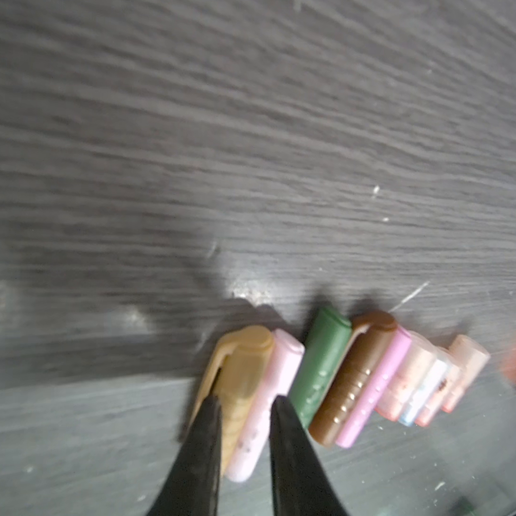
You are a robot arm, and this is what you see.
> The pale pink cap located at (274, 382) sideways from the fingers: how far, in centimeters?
Right by 1.1cm.
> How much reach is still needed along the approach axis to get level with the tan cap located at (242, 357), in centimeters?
0.8cm.
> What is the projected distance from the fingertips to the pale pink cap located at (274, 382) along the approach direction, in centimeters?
0.9cm.
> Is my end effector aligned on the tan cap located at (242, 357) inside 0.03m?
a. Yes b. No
a
